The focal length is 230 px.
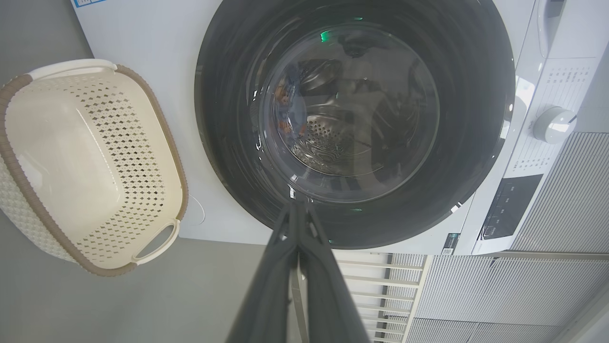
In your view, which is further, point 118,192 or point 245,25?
point 118,192

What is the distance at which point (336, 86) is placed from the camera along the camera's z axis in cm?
37.7

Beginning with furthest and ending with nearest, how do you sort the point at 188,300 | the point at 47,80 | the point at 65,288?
the point at 188,300 > the point at 65,288 > the point at 47,80

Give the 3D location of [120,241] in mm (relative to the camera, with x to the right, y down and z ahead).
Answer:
(-313, 129, 386)

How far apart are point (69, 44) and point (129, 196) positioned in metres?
0.289

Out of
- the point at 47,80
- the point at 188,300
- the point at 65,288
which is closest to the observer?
the point at 47,80

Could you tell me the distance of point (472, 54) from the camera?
10.70 inches

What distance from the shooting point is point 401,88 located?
1.160 ft

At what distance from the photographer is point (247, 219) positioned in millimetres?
521

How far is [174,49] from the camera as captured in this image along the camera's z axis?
368 millimetres

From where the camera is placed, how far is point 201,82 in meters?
0.344

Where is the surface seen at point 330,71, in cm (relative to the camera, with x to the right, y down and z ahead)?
(4.2, -14.9, 36.7)

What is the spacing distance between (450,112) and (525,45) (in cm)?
11.8

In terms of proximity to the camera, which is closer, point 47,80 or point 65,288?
point 47,80

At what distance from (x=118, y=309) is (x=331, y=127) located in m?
0.542

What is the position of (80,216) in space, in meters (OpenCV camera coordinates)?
(-0.395, 0.090, 0.394)

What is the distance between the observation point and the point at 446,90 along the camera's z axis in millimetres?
317

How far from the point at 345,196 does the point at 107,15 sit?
1.661 feet

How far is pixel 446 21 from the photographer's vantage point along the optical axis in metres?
0.261

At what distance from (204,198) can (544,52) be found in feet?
2.032

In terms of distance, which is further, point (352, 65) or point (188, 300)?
point (188, 300)

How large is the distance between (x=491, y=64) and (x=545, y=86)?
109mm

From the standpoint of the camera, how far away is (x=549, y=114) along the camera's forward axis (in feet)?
1.026
